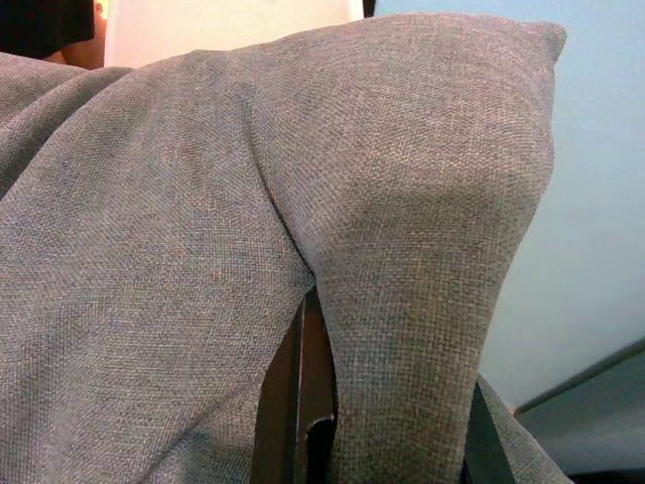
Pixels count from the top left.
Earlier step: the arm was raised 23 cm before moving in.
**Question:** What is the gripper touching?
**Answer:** It is touching a piece of grey woven fabric.

**Question:** Camera-wise, the spot at pixel (541,191) or the spot at pixel (475,17), which is closer? Reply in plain English.
**Answer:** It looks like the spot at pixel (541,191) is nearer.

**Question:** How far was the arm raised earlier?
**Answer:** 23 cm

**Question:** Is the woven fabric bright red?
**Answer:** Grey

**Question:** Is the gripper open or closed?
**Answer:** Hard to tell, fabric hides it

**Question:** Of the two, the spot at pixel (190,185) and the spot at pixel (131,85), which is closest to the camera? Reply in plain English.
**Answer:** The spot at pixel (190,185) is the nearer one.

**Question:** What margin of depth does the spot at pixel (63,131) have over the spot at pixel (146,451)? Reply in plain English.
**Answer:** 33 millimeters farther.

